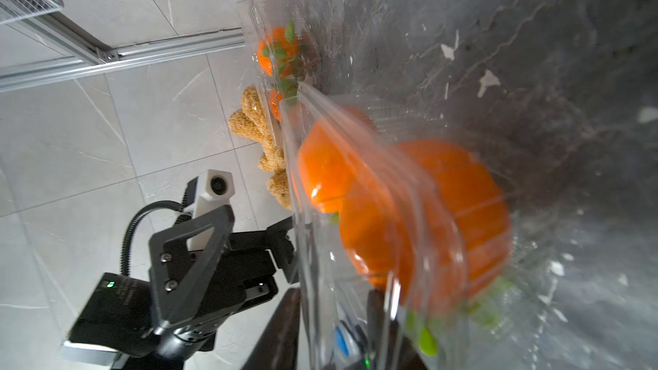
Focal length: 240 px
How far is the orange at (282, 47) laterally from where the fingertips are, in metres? Left by 0.070 metres.
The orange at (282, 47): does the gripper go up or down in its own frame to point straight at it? Up.
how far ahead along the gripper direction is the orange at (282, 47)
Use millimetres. 268 millimetres.
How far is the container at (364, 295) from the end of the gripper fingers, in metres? 0.013 metres.
